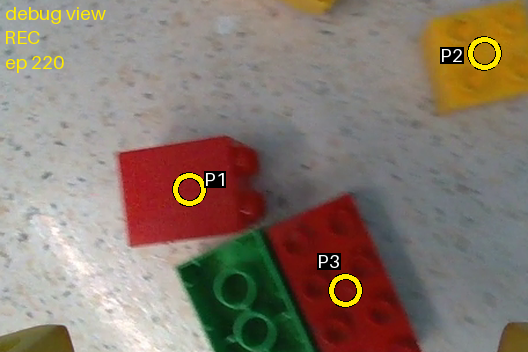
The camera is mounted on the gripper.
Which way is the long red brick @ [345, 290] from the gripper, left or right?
right
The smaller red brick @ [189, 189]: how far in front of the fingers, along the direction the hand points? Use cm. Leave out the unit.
6.2
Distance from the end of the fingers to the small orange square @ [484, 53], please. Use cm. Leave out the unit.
11.5
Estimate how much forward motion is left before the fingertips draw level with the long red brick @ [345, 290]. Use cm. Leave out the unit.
5.2
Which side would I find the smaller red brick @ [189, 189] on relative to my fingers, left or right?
left
